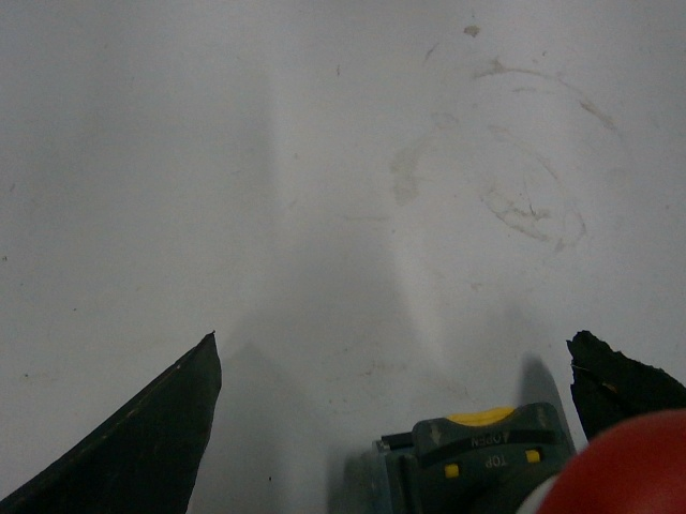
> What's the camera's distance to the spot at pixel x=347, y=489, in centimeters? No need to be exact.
10 cm
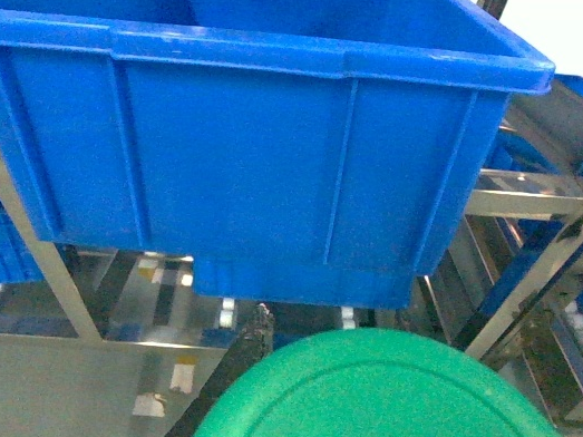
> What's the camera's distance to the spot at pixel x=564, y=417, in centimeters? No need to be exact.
75 cm
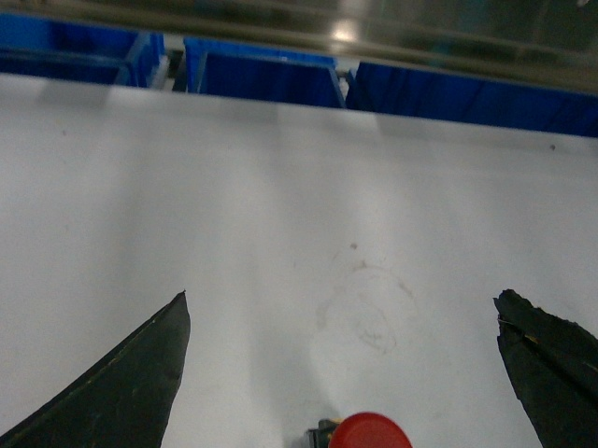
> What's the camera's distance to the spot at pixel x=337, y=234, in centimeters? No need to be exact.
30 cm
